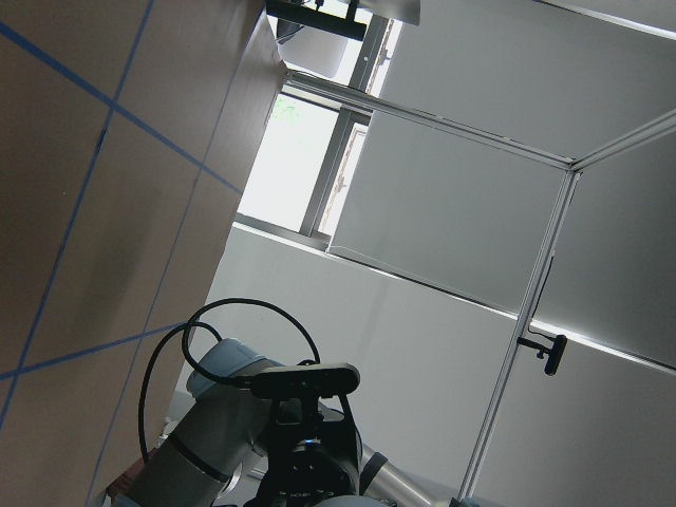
<question>Would the point at <95, 370> be more than 40cm from the camera in this shot?</question>
<answer>yes</answer>
<question>Q: distance between the point at <413, 186> and the point at <95, 370>?</question>
<answer>208.2cm</answer>
<question>depth of the point at <220, 139></question>
<answer>115.1cm</answer>
<question>What's the distance to the point at <38, 121> from the camera position?</question>
<answer>56.4cm</answer>
<question>the point at <141, 120> further from lens than the point at <271, 423></question>
<answer>yes</answer>
